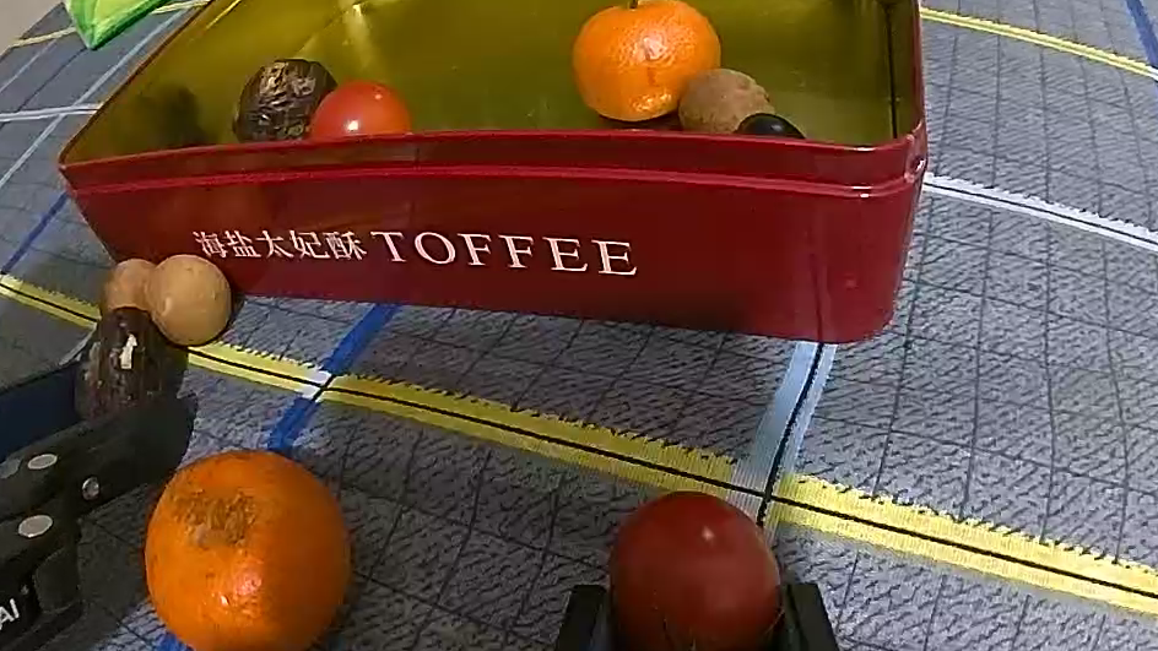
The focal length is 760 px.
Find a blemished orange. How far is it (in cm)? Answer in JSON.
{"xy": [245, 557], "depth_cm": 10.8}
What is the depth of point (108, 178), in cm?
15.0
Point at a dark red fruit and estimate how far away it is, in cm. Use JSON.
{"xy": [693, 585], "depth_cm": 11.0}
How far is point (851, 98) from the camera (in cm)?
21.5
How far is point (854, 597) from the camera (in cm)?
13.0
